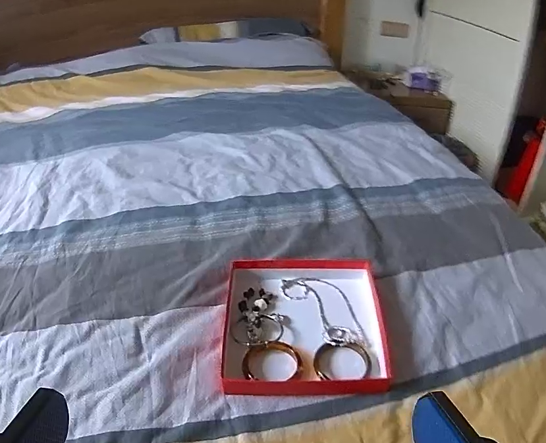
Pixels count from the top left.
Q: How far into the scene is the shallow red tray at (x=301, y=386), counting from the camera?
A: 44 centimetres
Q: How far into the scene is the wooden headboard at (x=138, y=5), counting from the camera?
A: 155 centimetres
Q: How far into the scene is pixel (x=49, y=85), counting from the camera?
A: 129 centimetres
